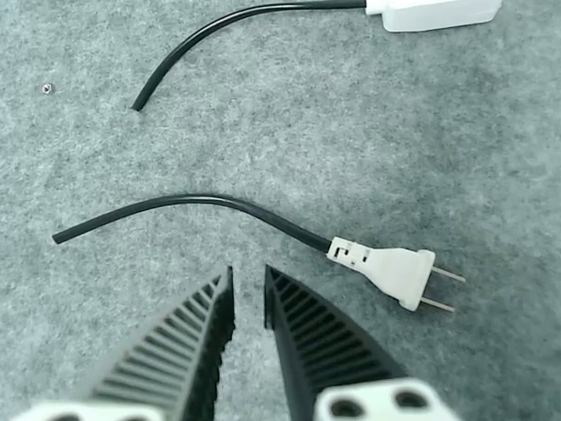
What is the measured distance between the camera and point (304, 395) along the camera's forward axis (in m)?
0.080

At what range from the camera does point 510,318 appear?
0.150 metres

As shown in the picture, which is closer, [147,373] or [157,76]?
[147,373]

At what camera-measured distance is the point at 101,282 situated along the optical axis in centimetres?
16.2

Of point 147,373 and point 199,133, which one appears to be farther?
point 199,133

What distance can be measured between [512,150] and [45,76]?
195 millimetres

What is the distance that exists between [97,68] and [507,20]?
0.168 m

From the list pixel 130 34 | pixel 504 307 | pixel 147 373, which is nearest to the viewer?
pixel 147 373

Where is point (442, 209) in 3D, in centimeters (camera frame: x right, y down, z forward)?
(6.1, 0.0, 15.7)

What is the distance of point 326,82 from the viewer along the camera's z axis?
0.166 m

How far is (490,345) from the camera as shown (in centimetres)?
14.9

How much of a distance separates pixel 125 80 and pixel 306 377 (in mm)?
147

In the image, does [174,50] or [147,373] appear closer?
[147,373]

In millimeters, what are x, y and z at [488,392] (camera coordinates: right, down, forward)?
(73, 63, 147)

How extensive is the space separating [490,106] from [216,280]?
12.2 centimetres

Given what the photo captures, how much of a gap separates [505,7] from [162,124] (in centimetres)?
14.3

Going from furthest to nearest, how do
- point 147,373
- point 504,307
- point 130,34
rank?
1. point 130,34
2. point 504,307
3. point 147,373

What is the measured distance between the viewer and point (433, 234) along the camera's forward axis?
0.511 ft

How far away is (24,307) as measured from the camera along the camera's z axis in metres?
0.163

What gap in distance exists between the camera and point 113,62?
0.178m

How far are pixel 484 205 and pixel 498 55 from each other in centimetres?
5.8

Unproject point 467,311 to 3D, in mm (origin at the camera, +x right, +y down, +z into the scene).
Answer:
(67, 36, 151)

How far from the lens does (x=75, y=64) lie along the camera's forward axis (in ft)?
0.591
